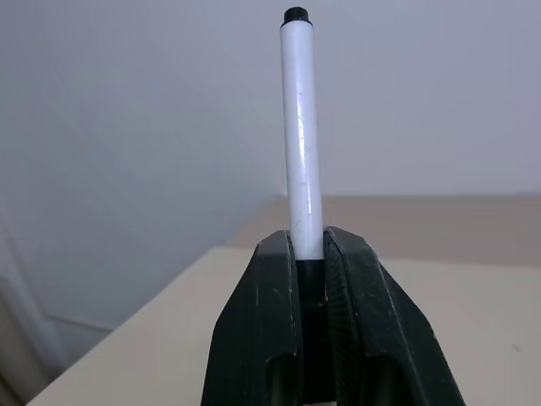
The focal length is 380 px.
For the log: distance between the white marker at <300, 130> and the spot at <223, 333>? Report lengths in centimetres.
Answer: 5.7
I need the depth offset of the spot at <69, 128> relative to the spot at <58, 384>, please. Report lengths in centimetres.
Answer: 49.3
What's the depth of the white marker at <300, 130> in this frame? Report lengths in centimetres.
Answer: 9.9
Can you tell if the spot at <86, 168> is more than 40 cm away from the camera? Reply YES or NO.
Answer: YES.
